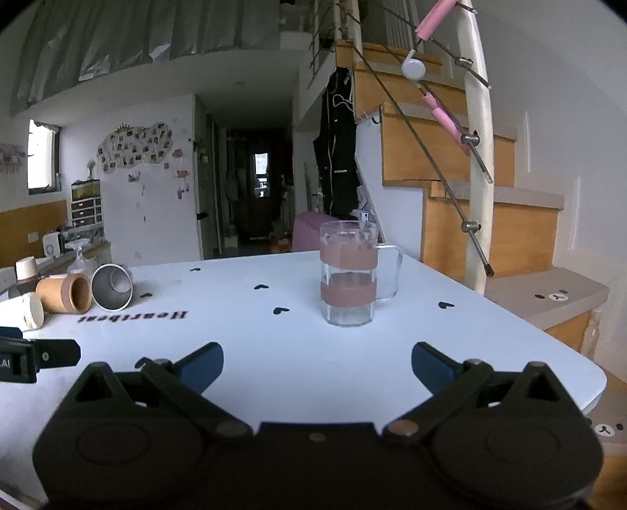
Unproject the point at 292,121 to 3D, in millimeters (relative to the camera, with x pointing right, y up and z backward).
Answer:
(-281, 1581, -2764)

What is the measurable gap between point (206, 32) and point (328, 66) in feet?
3.504

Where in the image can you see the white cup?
[24,312]

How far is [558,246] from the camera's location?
74.1 cm

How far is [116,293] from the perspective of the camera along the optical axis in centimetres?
45.4

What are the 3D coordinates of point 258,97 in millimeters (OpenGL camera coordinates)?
(-670, 1907, -2736)

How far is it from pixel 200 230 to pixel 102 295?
2.575m

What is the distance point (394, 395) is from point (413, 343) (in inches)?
3.96

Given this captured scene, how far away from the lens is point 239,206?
431.3 cm

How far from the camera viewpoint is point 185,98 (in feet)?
7.684

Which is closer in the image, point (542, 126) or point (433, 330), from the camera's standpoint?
point (433, 330)

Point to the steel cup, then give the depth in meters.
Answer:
(113, 286), 0.446 meters

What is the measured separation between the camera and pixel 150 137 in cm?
237.5

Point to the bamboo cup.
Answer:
(65, 293)

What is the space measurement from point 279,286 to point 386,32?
189.2cm

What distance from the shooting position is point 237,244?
4.266 metres

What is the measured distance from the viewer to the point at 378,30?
144.9 cm

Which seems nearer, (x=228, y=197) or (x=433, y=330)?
(x=433, y=330)

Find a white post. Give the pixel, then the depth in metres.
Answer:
(481, 203), 0.480 metres

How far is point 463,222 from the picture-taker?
0.507 m

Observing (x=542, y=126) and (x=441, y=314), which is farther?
(x=542, y=126)
